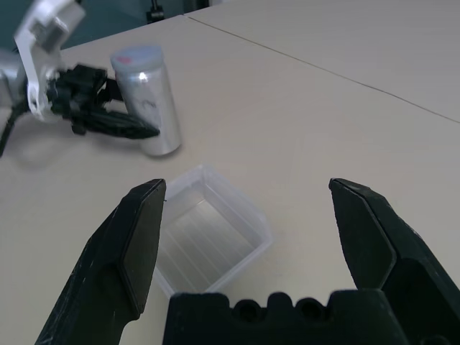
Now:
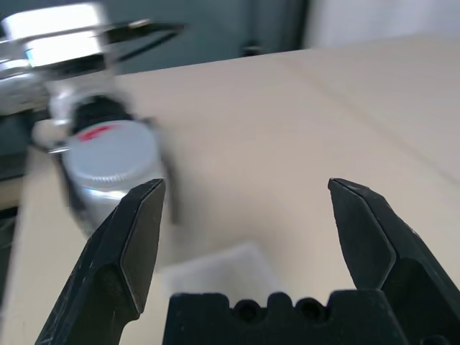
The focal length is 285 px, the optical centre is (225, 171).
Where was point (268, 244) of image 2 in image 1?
[223, 173]
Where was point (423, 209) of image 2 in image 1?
[349, 112]
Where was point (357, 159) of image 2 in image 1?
[285, 87]
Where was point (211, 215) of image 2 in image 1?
[161, 164]
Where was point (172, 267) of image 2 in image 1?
hidden
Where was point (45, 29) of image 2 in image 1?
out of view
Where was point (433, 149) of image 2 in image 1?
[346, 66]
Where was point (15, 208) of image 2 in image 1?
out of view
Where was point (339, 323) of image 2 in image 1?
on the gripper
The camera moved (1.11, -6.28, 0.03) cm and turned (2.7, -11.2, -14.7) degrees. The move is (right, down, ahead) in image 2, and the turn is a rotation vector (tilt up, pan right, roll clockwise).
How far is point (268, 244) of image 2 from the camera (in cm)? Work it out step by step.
Match in image 1: (223, 173)
Lens distortion: small
Corrected for the turn = (223, 173) rotated by (-2.7, 11.2, 14.7) degrees = (277, 193)
Shift in y = 193 − 244 = -51 px
Pixels from centre = 193 − 171 = 22 px
Depth = (focal length × move down − pixels from centre × move ahead) ÷ shift = (285 × (-6.28) − 22 × 0.03) ÷ (-51) = (-1789.8 − 0.66) ÷ (-51) = -1790.46 ÷ (-51) = 35.1 cm
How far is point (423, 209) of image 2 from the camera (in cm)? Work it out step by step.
Match in image 1: (349, 112)
Lens distortion: small
Corrected for the turn = (349, 112) rotated by (-2.7, 11.2, 14.7) degrees = (432, 164)
Shift in y = 164 − 209 = -45 px
Pixels from centre = 164 − 171 = -7 px
Depth = (focal length × move down − pixels from centre × move ahead) ÷ shift = (285 × (-6.28) − (-7) × 0.03) ÷ (-45) = (-1789.8 − (-0.21)) ÷ (-45) = -1789.59 ÷ (-45) = 39.8 cm
